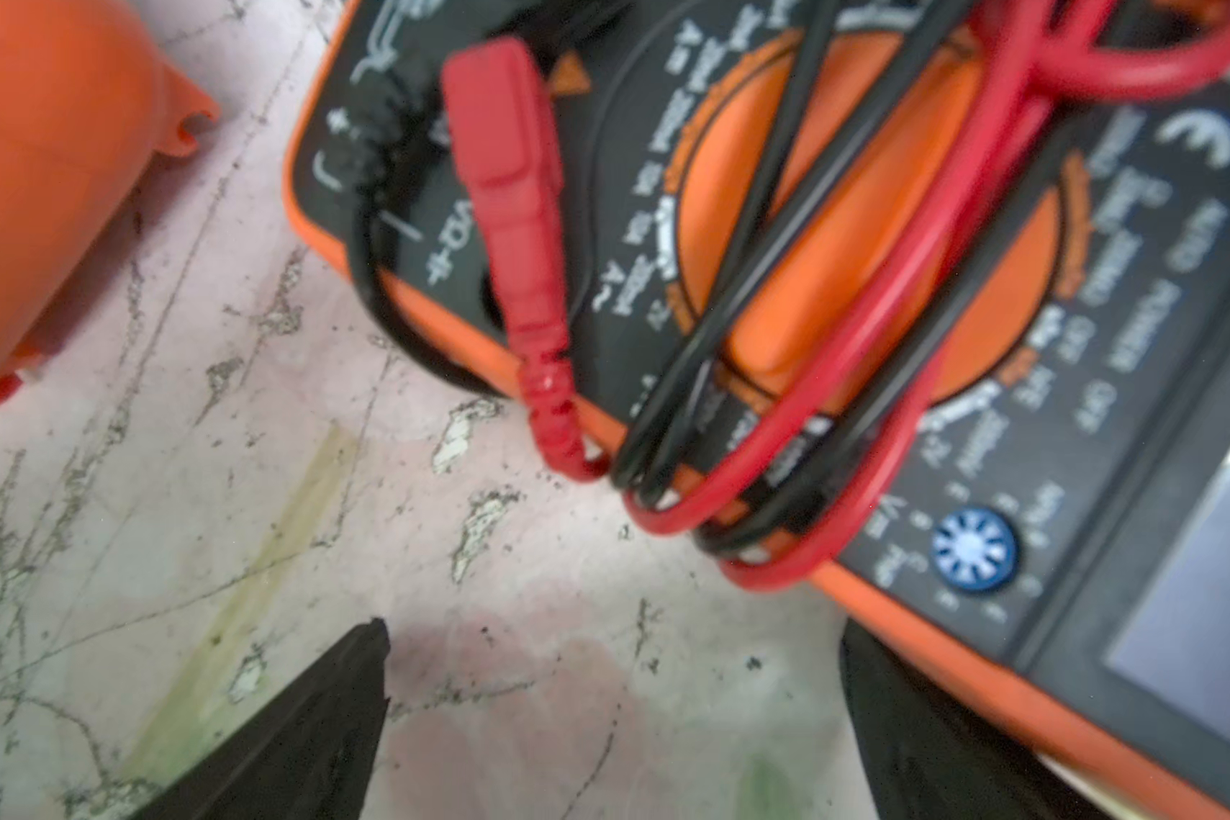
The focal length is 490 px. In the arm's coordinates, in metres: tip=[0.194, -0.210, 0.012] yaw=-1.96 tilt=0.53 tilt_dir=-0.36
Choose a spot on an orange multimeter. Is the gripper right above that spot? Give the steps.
Orange multimeter: at (1114, 425)
Where the gripper would land: (618, 641)
Error right in the picture: about 0.055 m
Error up in the picture: about 0.042 m
Picture right, in the arm's axes = (cos(yaw), sin(yaw)) = (cos(-1.96), sin(-1.96)) = (-0.379, -0.925)
Picture up, in the arm's axes = (-sin(yaw), cos(yaw)) = (0.925, -0.379)
Move = error right * picture right + error up * picture up = 0.055 * (-0.379, -0.925) + 0.042 * (0.925, -0.379) = (0.018, -0.067) m
Target = tip + move = (0.194, -0.210) + (0.018, -0.067) = (0.212, -0.277) m
Length of the move = sqrt(0.018^2 + (-0.067)^2) = 0.069 m
Lined up (within 0.02 m)? 0.069 >= 0.02, so no
